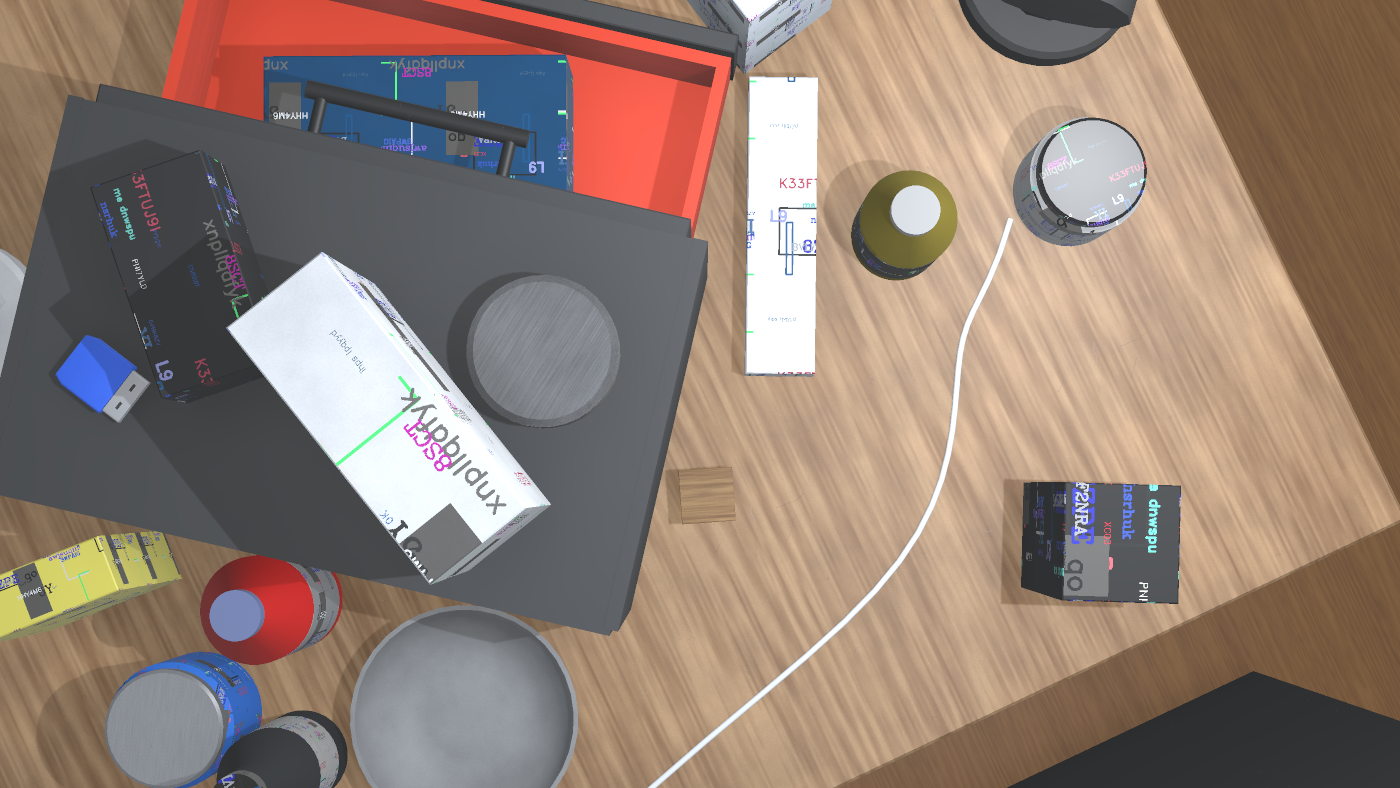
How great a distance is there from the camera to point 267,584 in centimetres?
147.0

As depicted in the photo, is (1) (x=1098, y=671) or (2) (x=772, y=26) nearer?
(2) (x=772, y=26)

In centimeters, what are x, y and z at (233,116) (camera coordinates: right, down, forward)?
(-26.9, -16.0, 141.2)

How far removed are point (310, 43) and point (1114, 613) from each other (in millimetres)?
658

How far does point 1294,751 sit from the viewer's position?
6.676 ft

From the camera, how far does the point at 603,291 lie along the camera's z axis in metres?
1.397

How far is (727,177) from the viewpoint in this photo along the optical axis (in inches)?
64.76

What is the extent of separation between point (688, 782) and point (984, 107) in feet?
1.619

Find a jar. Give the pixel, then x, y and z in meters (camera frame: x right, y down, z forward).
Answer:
[1080, 181], at (0.238, -0.133, 1.533)

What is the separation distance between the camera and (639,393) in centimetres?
139.5

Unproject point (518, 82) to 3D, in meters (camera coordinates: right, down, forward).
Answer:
(-0.115, -0.197, 1.548)

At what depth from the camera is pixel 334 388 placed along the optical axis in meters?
1.197

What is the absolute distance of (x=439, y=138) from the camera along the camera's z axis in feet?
5.073

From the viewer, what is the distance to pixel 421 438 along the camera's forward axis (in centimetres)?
119.6

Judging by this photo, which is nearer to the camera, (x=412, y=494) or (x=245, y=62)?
(x=412, y=494)

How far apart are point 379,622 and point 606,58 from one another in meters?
0.404

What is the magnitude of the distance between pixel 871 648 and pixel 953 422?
0.526 feet

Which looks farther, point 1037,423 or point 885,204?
point 1037,423
